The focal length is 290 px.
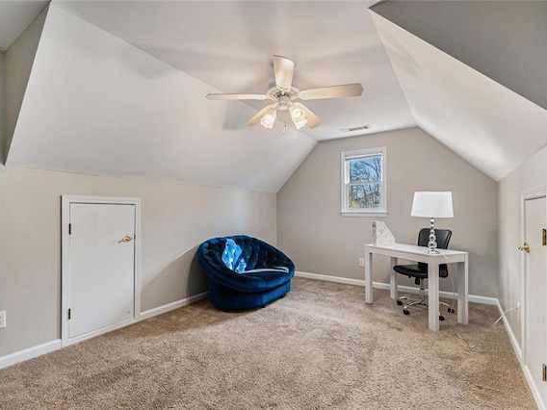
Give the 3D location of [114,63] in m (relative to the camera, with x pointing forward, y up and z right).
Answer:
(2.15, 1.07, -1.20)

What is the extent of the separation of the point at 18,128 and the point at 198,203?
2.11 m

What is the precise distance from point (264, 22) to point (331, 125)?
7.89 feet

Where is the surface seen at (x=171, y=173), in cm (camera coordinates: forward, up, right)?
(347, 38, -123)

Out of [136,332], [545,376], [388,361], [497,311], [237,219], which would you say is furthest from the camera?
[237,219]

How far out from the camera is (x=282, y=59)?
1.91 m

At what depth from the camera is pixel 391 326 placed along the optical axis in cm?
302

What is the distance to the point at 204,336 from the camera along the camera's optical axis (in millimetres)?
2768

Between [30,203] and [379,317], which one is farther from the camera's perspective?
[379,317]

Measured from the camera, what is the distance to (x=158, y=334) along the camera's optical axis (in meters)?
2.82

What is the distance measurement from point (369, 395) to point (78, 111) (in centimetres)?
299

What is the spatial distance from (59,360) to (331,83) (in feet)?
10.9

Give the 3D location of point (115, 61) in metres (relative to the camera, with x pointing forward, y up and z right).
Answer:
(2.14, 1.08, -1.18)

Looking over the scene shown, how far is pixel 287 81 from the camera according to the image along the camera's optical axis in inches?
84.9

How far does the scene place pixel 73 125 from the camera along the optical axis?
236cm

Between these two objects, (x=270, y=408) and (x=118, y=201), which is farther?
(x=118, y=201)

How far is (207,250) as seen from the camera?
3650 mm

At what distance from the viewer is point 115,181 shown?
2.98 metres

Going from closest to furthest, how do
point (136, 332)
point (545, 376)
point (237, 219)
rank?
1. point (545, 376)
2. point (136, 332)
3. point (237, 219)

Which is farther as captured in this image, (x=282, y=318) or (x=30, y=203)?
(x=282, y=318)

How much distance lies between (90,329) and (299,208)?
11.8 feet

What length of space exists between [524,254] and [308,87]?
2.22 m

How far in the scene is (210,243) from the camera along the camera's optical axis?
12.6 feet
